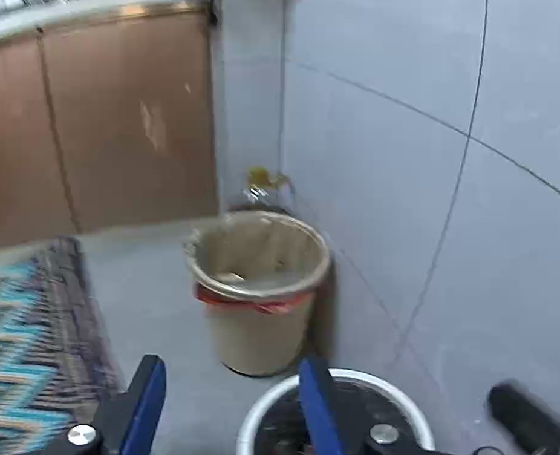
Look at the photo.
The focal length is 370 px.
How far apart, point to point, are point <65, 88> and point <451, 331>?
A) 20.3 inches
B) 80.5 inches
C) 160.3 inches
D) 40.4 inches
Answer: D
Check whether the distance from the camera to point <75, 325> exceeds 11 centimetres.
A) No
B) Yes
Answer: B
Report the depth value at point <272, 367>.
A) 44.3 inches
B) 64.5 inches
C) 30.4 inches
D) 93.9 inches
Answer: C
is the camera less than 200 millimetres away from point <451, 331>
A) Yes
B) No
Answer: B
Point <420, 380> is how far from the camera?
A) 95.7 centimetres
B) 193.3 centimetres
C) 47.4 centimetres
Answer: C
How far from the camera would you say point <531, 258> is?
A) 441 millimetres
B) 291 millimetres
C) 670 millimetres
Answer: B
